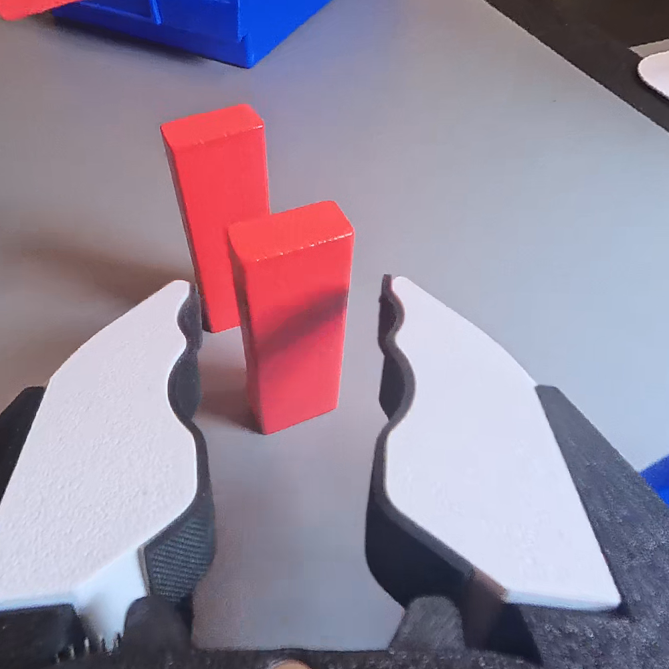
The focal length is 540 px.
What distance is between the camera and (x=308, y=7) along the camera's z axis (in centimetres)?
38.6

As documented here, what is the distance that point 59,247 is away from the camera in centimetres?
24.9

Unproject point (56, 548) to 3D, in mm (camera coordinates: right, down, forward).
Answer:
(-35, 26, 65)

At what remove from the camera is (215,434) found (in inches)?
7.74

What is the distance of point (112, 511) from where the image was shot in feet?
0.229

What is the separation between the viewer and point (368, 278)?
0.807 ft

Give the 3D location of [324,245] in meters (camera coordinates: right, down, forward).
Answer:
(-0.004, -0.022, 0.132)

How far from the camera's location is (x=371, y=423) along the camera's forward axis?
8.00 inches

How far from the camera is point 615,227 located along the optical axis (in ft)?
0.895

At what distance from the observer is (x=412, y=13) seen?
40.9 cm

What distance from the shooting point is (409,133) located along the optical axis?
0.315 m
